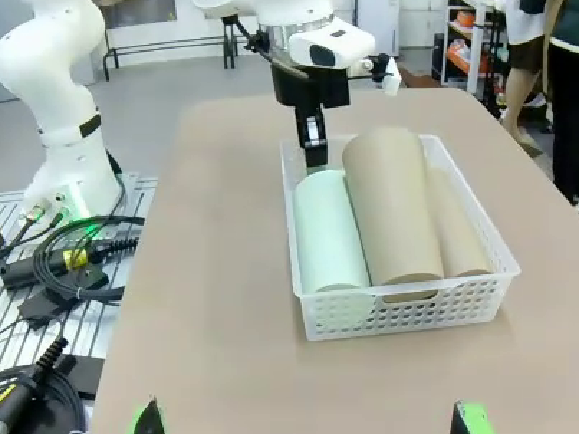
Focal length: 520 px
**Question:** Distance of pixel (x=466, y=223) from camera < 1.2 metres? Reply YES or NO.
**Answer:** YES.

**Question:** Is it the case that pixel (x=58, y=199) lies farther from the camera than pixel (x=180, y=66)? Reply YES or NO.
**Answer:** NO.

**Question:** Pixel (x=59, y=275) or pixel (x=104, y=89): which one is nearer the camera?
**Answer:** That would be pixel (x=59, y=275).

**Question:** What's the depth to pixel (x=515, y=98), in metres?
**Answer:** 2.32 metres, roughly.

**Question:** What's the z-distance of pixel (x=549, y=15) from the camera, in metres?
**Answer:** I'd say 1.71 metres.

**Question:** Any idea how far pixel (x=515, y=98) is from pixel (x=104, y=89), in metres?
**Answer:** Looks like 2.83 metres.

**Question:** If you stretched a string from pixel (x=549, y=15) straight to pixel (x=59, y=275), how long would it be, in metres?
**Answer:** Just about 1.86 metres.

